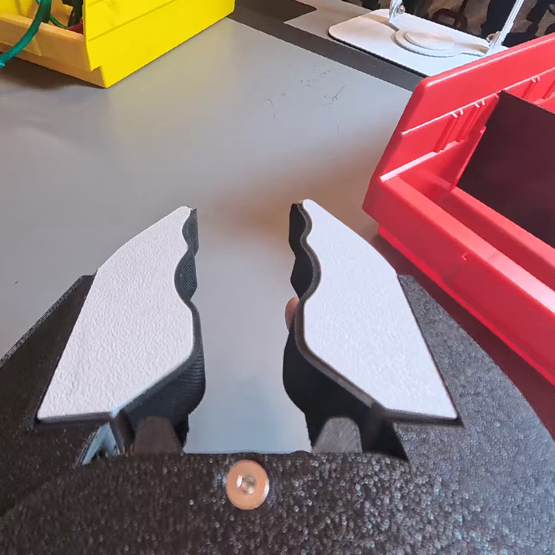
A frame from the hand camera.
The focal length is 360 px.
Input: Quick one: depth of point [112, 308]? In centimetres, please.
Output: 8.1 cm
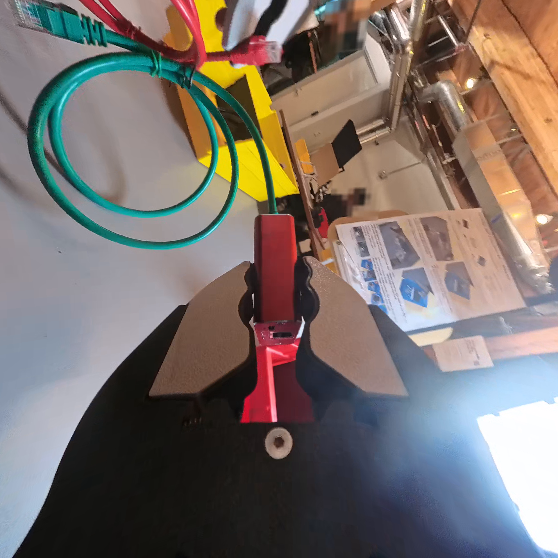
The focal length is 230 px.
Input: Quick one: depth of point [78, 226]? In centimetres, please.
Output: 16.0 cm
